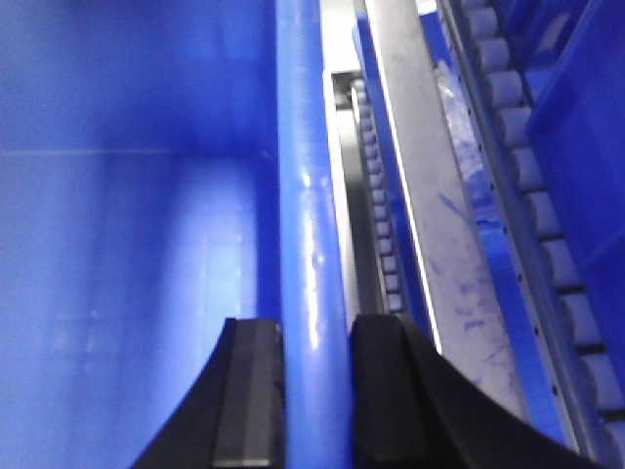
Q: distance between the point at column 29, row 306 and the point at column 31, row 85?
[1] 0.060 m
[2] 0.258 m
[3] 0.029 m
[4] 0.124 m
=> [4] 0.124 m
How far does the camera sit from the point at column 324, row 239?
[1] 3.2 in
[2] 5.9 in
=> [2] 5.9 in
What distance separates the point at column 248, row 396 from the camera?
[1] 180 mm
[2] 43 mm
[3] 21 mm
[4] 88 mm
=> [4] 88 mm
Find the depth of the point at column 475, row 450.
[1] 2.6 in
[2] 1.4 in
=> [1] 2.6 in
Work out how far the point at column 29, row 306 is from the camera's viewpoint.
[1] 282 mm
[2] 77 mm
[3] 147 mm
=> [1] 282 mm
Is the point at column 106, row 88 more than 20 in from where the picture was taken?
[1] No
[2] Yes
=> [1] No
